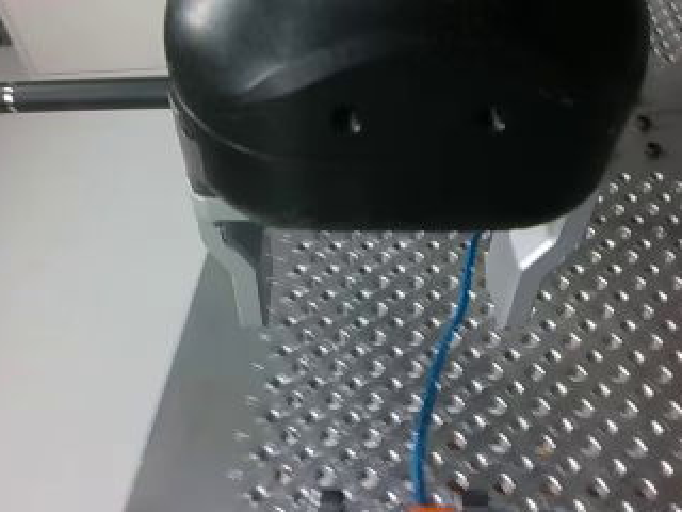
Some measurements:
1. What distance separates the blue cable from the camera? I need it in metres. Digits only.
0.306
